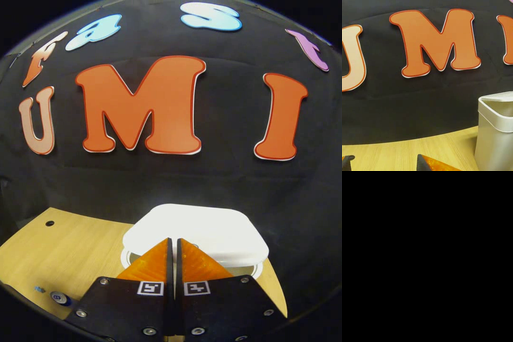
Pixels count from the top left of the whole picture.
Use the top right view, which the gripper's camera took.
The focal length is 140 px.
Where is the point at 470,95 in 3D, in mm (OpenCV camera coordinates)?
(83, 20, 249)

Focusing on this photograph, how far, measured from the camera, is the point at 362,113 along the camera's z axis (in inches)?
8.06

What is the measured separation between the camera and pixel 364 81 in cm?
18.8

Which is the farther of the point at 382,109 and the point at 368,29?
the point at 382,109

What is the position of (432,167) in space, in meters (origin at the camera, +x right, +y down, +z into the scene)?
(0.012, 0.084, 0.104)

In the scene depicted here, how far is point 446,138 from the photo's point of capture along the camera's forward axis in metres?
0.271

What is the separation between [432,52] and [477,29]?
105 mm

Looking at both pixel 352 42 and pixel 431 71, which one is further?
pixel 431 71

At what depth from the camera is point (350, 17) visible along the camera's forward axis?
0.498ft

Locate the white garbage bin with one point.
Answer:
(506, 138)

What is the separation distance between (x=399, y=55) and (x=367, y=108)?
112mm

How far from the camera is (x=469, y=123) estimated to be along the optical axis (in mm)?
283

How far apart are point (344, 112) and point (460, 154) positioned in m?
0.240

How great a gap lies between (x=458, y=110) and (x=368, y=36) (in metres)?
0.214

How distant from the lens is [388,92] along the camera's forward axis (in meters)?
0.205

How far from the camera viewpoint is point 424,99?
0.226 metres

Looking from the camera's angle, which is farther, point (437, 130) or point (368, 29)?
point (437, 130)

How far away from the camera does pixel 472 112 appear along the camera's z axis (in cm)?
26.9
